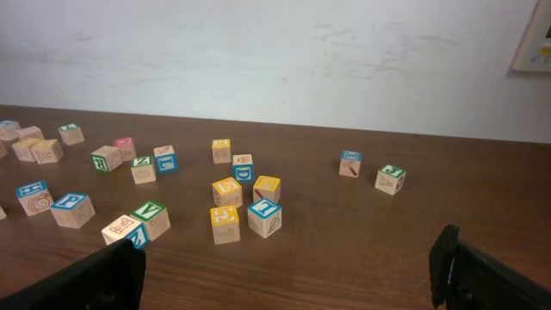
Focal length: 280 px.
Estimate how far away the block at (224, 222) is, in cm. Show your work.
Physical size ≈ 4.1 cm
Edge pixels: (223, 207), (227, 242)
Size in the image = sqrt((227 - 223)^2 + (242 - 207)^2) = 35 px
Distance = focal length * physical size / size in the image = 280 * 4.1 / 35 = 32.8 cm
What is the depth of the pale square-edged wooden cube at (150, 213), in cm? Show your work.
Physical size ≈ 4.1 cm
Edge pixels: (143, 204), (164, 231)
Size in the image = sqrt((164 - 143)^2 + (231 - 204)^2) = 34 px
Distance = focal length * physical size / size in the image = 280 * 4.1 / 34 = 33.8 cm
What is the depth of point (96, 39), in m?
0.611
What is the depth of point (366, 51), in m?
0.534
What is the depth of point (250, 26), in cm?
54.7
